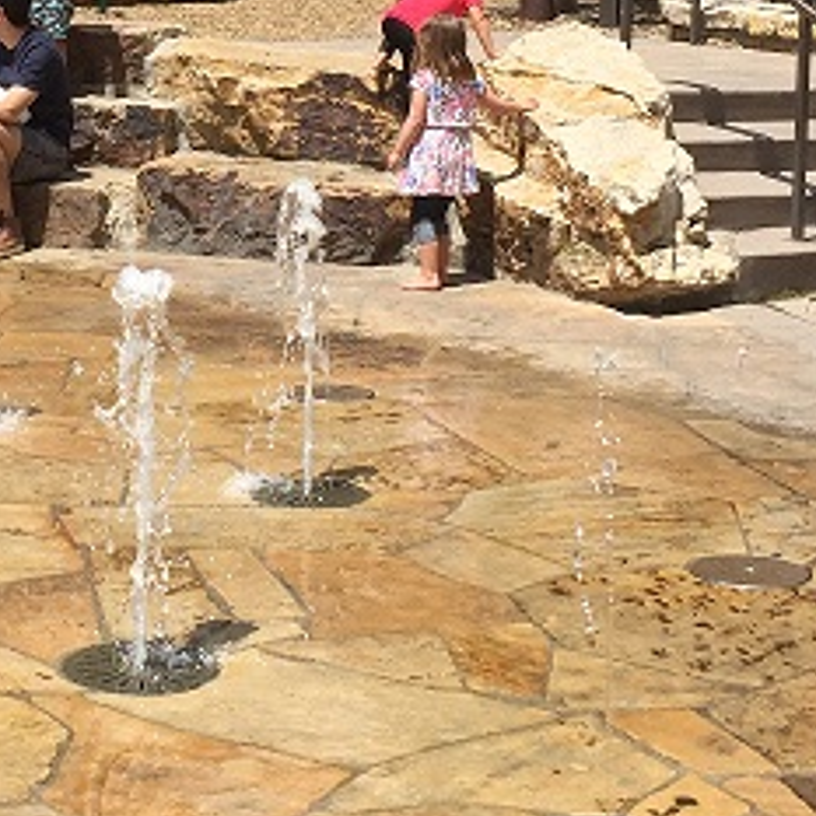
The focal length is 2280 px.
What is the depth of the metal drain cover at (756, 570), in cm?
601.2
